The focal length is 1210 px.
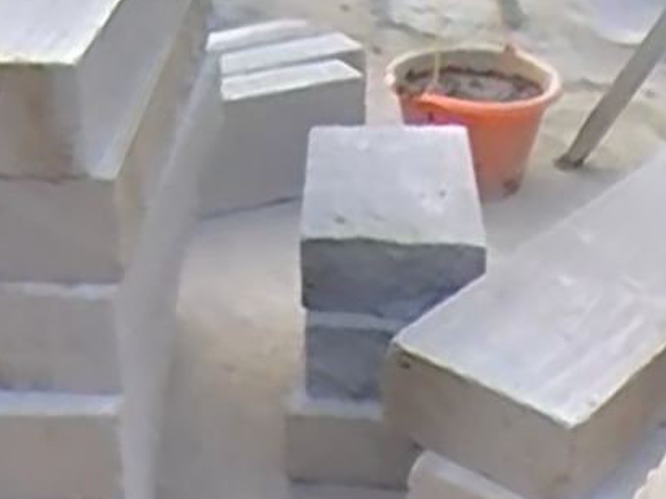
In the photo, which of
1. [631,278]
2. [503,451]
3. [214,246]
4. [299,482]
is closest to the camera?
[503,451]

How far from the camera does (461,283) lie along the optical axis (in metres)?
1.323

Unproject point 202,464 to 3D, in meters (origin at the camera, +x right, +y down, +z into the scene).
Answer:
(-0.163, 0.269, 1.508)

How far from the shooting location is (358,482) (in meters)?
1.409

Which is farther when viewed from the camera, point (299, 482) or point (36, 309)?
point (299, 482)

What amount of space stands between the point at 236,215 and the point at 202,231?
0.069 meters

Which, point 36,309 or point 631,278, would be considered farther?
point 631,278

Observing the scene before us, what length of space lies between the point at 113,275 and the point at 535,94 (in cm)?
120.2

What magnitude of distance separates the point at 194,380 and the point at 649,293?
68.3 centimetres

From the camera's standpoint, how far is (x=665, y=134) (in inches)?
95.23

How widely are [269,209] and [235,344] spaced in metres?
0.350

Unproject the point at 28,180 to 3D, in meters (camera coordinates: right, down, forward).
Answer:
(-0.253, -0.058, 0.993)

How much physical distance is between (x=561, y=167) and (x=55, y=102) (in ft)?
5.124

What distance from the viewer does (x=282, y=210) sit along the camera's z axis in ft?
6.581

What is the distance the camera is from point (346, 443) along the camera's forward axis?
4.749 ft

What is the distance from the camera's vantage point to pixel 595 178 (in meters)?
2.234

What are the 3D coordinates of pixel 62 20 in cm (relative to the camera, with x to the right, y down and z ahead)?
(-23.4, -19.8, 103.4)

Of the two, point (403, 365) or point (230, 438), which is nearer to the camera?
point (403, 365)

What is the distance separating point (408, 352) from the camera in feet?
3.719

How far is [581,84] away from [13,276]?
5.993 feet

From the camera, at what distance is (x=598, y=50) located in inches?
113.26

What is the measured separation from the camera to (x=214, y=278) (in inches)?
75.02

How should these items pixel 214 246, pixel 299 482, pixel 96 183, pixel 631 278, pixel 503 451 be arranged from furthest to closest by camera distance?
pixel 214 246, pixel 299 482, pixel 631 278, pixel 503 451, pixel 96 183
